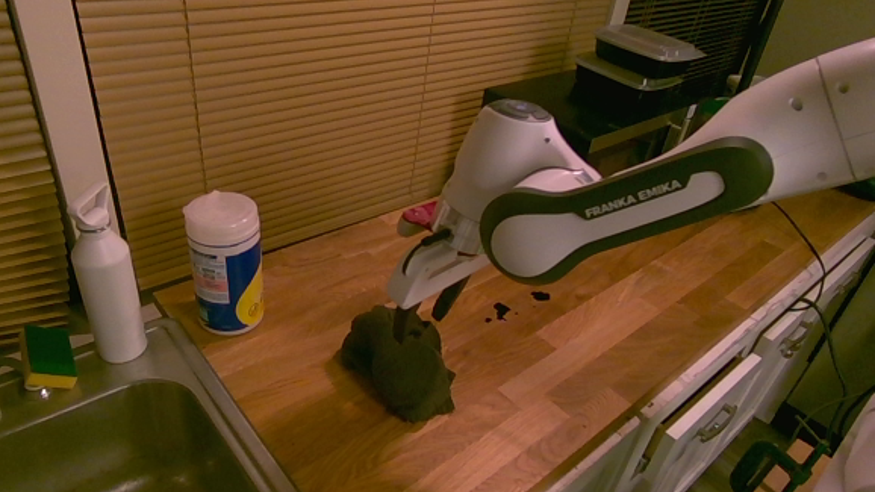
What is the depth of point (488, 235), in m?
0.599
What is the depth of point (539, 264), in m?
0.575
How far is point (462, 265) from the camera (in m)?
0.775
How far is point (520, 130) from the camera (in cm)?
63.2
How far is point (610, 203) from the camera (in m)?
0.534
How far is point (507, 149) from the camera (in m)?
0.642
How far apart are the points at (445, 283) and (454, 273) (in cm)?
1.8
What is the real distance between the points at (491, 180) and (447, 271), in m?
0.142
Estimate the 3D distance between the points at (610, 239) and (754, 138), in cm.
13.8
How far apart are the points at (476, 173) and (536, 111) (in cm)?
9.3
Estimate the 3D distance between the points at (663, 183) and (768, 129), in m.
0.088
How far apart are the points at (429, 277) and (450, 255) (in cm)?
3.7
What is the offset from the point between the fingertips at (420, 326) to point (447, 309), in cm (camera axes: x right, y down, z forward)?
4.0, -2.3, 1.0
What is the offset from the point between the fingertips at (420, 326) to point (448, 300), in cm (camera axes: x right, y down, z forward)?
4.1, -3.6, 0.3
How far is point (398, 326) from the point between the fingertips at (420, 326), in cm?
5.7
